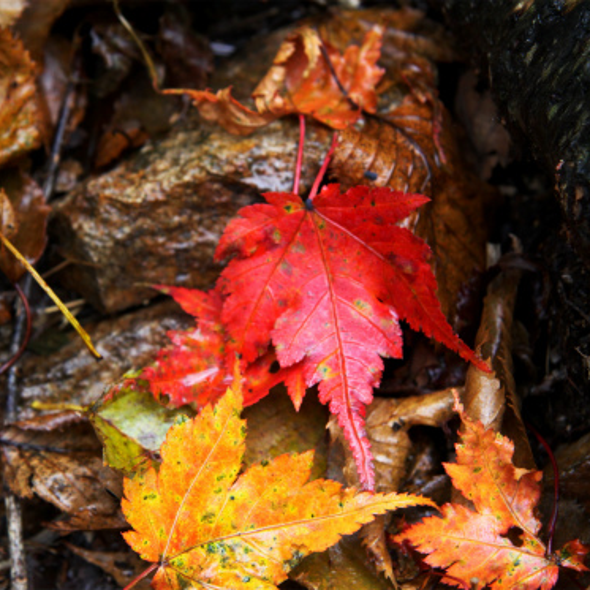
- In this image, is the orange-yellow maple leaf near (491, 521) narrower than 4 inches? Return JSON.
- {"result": true}
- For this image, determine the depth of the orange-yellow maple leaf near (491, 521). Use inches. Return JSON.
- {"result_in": 6.7}
